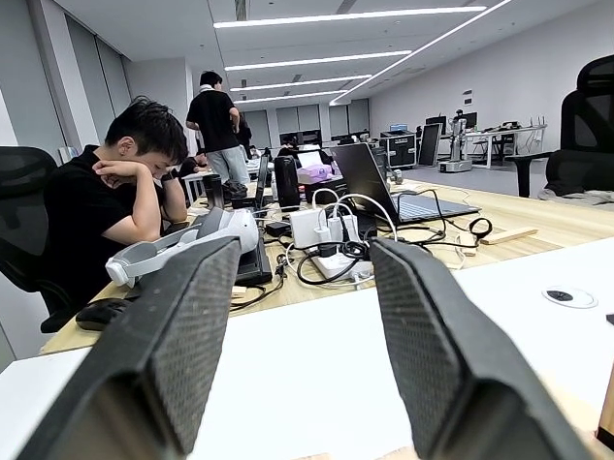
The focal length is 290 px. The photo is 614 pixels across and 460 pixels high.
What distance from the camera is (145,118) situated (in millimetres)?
846

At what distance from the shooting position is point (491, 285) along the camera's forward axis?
43.5cm

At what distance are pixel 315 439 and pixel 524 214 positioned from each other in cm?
79.6

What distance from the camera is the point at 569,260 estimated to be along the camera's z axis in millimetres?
481

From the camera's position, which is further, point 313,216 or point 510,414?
point 313,216

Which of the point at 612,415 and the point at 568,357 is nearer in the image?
the point at 612,415

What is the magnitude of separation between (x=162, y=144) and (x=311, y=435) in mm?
865

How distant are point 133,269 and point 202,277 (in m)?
0.534

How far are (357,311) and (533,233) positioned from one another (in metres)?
0.481

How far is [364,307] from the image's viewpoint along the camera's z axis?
41.4cm

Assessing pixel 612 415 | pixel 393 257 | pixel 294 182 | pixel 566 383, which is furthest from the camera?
pixel 294 182

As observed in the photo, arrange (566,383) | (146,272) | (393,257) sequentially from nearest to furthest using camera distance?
(393,257) < (566,383) < (146,272)

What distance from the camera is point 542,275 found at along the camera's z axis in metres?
0.443

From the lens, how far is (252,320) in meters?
0.414

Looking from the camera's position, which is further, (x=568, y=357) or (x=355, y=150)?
(x=355, y=150)

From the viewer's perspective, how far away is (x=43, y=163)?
102.0 centimetres

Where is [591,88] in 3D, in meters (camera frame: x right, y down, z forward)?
(1.311, -0.651, 1.353)

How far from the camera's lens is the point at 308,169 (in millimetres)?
1219

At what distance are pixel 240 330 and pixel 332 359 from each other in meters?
0.139

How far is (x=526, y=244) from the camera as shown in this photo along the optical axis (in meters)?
0.585

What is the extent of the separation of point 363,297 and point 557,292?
10.10 inches

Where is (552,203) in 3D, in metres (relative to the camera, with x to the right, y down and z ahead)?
(0.683, -0.072, 0.823)

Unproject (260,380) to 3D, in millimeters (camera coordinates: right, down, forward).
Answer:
(-49, 158, 304)
